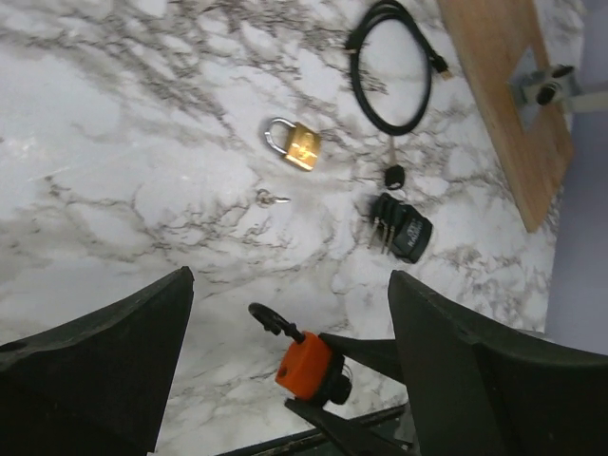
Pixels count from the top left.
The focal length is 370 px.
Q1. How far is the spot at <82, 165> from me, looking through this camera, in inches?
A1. 9.8

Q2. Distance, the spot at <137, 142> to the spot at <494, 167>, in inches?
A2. 20.5

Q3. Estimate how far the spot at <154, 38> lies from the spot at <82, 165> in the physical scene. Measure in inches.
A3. 4.2

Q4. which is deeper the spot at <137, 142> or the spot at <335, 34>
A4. spot at <335, 34>

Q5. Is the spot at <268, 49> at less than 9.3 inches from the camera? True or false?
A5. false

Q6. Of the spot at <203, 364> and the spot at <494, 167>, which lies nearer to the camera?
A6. spot at <203, 364>

